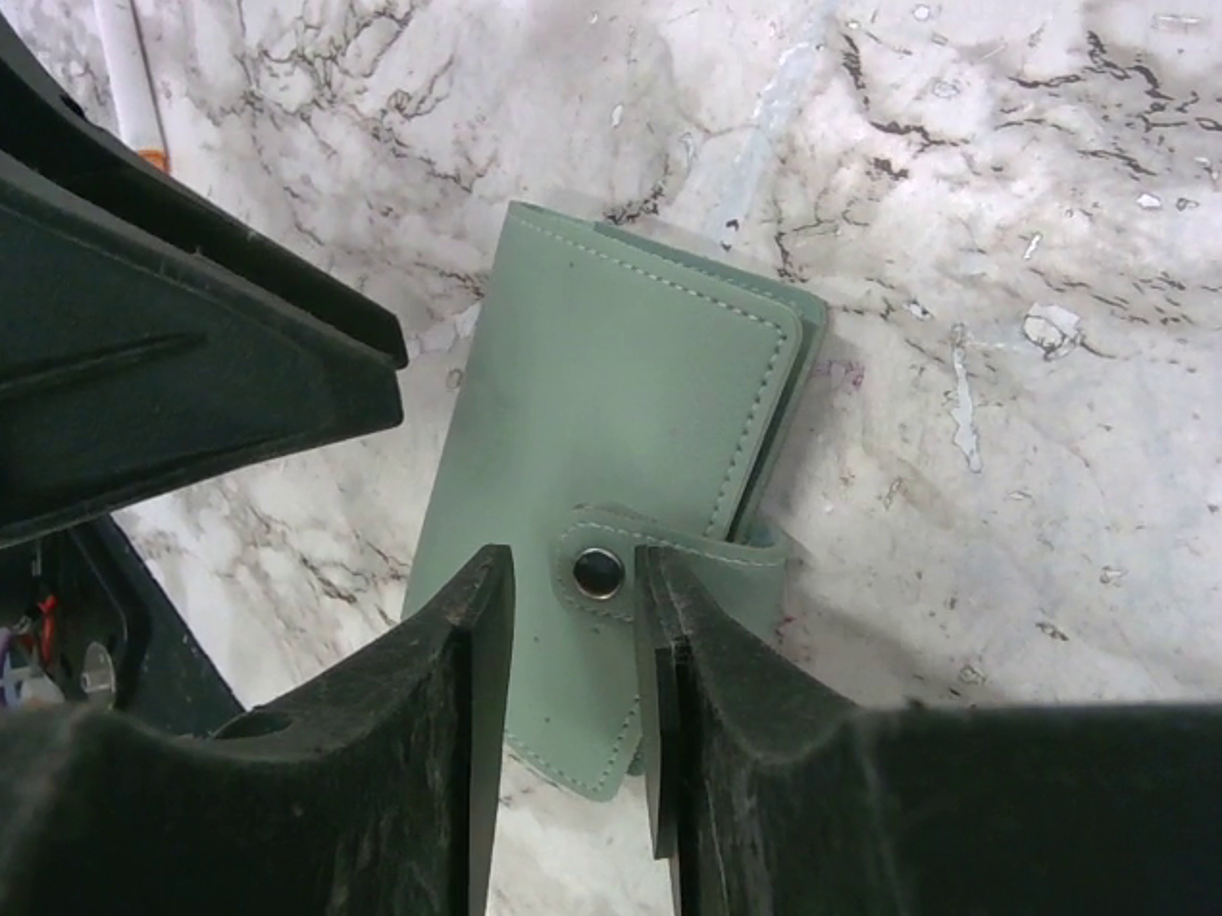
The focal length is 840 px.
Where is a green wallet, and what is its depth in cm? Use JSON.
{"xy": [639, 362], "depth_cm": 15.3}
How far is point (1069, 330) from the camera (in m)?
0.125
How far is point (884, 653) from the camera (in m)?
0.144
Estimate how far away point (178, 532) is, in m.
0.310
